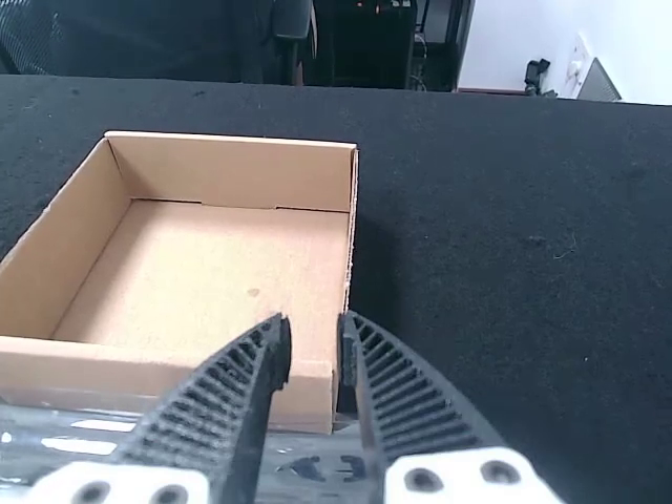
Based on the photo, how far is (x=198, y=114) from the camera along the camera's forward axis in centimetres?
39.3

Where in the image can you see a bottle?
(63, 441)

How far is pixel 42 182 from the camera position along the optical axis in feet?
1.092

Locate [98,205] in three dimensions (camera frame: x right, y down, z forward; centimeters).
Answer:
(-14.4, -2.7, 29.9)

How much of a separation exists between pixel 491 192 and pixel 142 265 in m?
0.231

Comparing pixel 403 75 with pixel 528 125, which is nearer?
pixel 528 125

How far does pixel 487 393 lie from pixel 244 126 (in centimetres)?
26.9

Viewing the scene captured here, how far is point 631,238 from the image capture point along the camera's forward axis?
0.283 metres

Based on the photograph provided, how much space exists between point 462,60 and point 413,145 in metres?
1.433

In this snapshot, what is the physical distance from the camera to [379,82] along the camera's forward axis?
1624 mm

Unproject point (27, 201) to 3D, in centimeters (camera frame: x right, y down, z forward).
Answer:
(-20.2, -3.1, 32.1)

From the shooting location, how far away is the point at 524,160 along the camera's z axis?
0.344 meters

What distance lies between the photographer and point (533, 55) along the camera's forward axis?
1.548 meters

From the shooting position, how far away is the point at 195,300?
0.900 ft

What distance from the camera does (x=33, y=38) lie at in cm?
75.6

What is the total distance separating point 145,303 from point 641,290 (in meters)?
0.273

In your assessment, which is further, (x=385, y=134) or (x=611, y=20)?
(x=611, y=20)

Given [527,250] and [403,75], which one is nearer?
[527,250]

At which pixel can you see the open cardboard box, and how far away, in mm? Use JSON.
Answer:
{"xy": [211, 273], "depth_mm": 288}
